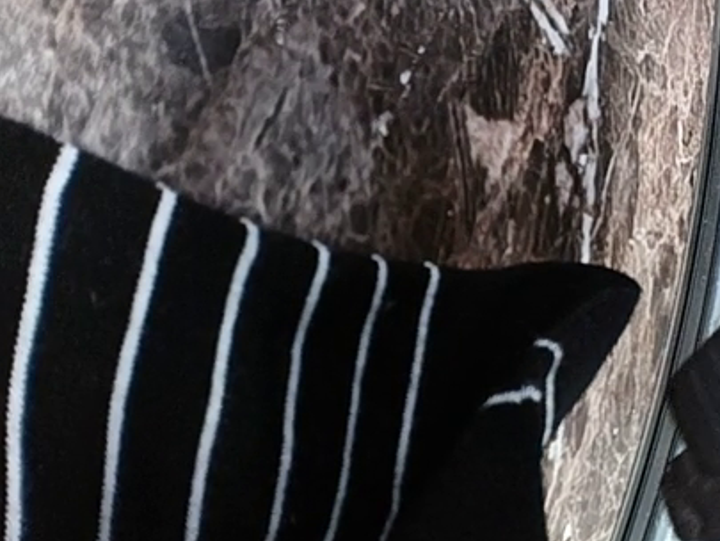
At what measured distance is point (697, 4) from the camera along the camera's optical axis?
0.197 metres

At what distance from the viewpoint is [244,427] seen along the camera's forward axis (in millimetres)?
69

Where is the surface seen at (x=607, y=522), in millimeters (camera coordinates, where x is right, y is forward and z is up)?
(76, 169, -79)

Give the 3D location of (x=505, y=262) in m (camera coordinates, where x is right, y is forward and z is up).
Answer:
(0.027, 0.111, 0.001)

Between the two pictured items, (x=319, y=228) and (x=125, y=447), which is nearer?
(x=125, y=447)

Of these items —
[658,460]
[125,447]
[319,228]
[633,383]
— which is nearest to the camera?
[125,447]

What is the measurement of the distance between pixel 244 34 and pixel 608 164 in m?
0.105

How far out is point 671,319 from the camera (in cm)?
19.0

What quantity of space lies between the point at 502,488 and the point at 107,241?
5.5 cm

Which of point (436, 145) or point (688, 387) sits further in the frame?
point (436, 145)

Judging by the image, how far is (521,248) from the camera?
115mm

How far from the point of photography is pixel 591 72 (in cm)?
13.0

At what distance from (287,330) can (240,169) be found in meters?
0.020

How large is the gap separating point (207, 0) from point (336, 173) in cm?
2.8

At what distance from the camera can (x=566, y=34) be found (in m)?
0.121

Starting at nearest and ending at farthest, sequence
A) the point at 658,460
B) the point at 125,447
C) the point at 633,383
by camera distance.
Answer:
the point at 125,447, the point at 633,383, the point at 658,460

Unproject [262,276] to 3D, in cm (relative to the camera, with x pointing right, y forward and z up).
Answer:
(-1.1, 7.0, -0.1)

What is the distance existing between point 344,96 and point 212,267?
1.20 inches

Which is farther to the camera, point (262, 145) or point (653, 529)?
point (653, 529)

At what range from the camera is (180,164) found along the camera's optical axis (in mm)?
64

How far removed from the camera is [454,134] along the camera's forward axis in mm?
97

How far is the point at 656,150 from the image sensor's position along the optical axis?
16.7 cm

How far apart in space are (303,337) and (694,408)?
0.170 feet
